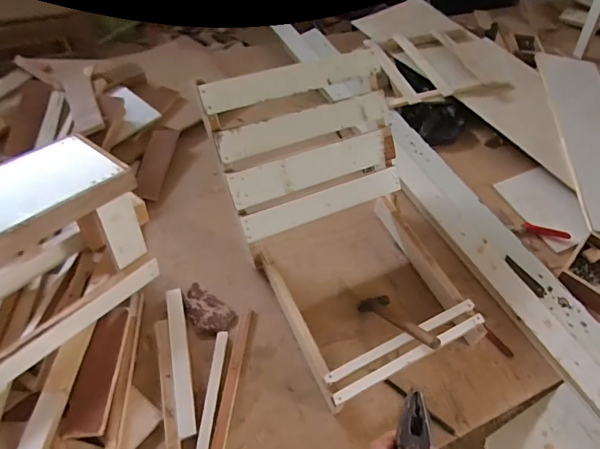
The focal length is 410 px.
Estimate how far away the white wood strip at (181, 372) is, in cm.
67.2
